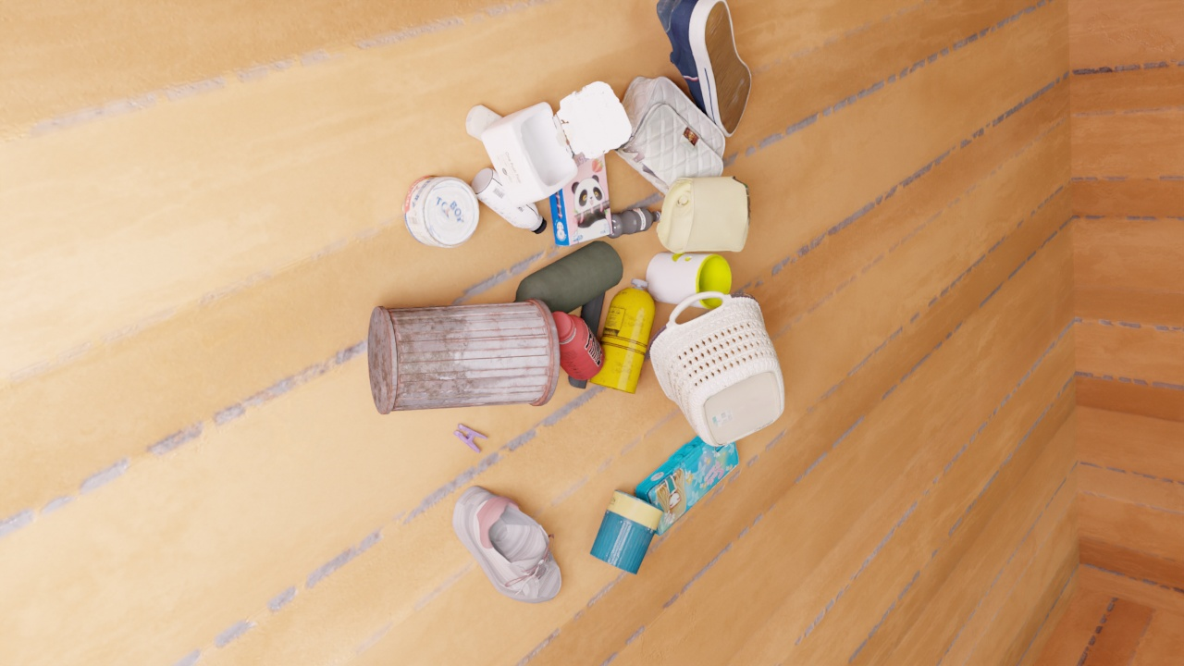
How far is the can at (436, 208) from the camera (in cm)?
102.2
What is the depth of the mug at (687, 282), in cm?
130.5
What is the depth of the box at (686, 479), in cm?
142.1
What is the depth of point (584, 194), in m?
1.159
